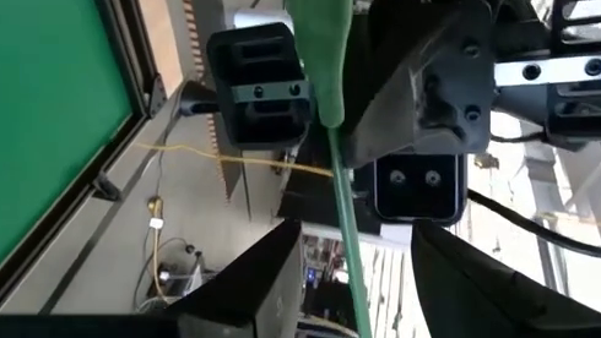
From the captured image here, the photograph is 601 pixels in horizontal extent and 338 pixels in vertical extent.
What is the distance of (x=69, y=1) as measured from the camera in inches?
20.49

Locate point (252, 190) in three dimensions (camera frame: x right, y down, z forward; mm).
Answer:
(-614, 274, 5113)

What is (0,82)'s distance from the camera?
1.467ft

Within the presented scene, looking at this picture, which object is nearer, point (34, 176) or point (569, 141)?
point (569, 141)

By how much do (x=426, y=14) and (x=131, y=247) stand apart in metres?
2.81

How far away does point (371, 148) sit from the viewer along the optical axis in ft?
0.43

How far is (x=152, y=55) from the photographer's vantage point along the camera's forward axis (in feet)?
2.31

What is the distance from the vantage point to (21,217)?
51.1cm

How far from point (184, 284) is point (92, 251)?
4.323 ft

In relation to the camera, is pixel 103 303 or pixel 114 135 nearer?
pixel 114 135

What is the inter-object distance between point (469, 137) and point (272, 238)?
4.28 inches

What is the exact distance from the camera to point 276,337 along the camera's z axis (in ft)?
0.24

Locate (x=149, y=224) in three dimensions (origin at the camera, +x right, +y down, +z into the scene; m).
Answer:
(-1.061, 0.391, 2.824)

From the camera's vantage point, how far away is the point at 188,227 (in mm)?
3516

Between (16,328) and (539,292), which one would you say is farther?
(539,292)

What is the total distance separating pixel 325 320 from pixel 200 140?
1819mm

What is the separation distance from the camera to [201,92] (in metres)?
3.01
